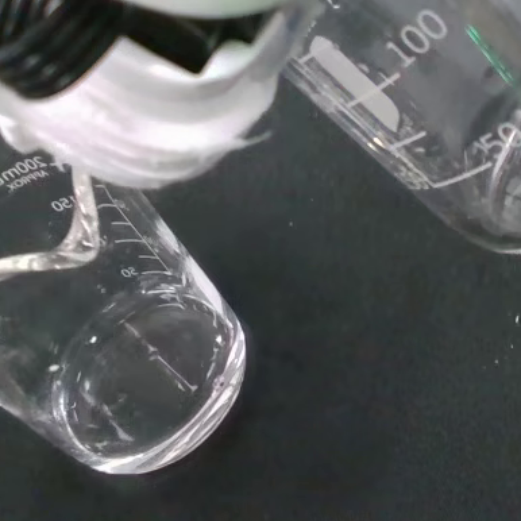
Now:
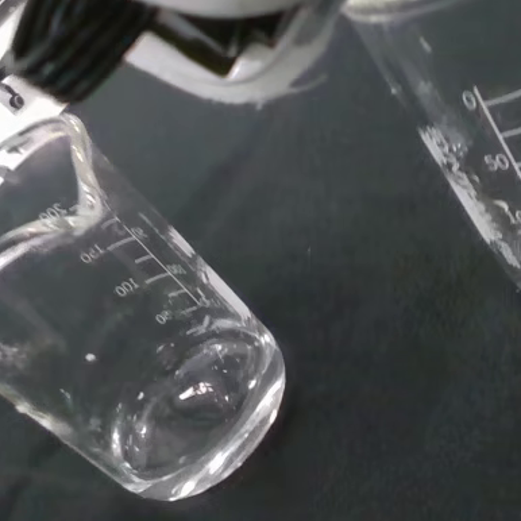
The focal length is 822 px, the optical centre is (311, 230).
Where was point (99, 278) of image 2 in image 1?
[76, 287]
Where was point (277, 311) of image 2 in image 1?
[248, 276]
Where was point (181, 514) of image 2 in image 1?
[122, 487]
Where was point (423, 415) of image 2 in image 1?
[381, 458]
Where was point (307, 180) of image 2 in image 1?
[300, 117]
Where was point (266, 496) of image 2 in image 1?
[211, 495]
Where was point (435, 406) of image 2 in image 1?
[395, 453]
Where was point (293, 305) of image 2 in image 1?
[266, 276]
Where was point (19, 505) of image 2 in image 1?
out of view
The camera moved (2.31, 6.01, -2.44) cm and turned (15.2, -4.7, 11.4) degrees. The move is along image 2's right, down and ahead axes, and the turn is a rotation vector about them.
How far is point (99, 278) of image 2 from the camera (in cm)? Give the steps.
Same point in image 1: (76, 287)
Lens distortion: small
With the camera's turn undone = (76, 287) rotated by (-15.2, 4.7, -11.4) degrees = (174, 553)
Disparity in y = 553 − 278 = 275 px
Pixels from centre = 553 − 230 = 323 px
Depth = (focal length × move down − pixels from centre × move ahead) / disparity = (822 × 6.01 − 323 × (-2.44)) / 275 = (4940.22 − (-788.12)) / 275 = 5728.34 / 275 = 20.8 cm
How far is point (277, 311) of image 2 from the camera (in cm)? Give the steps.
Same point in image 1: (248, 276)
Lens distortion: small
With the camera's turn undone = (248, 276) rotated by (-15.2, 4.7, -11.4) degrees = (347, 507)
Disparity in y = 507 − 311 = 196 px
Pixels from centre = 507 − 230 = 277 px
Depth = (focal length × move down − pixels from centre × move ahead) / disparity = (822 × 6.01 − 277 × (-2.44)) / 196 = (4940.22 − (-675.88)) / 196 = 5616.1 / 196 = 28.7 cm
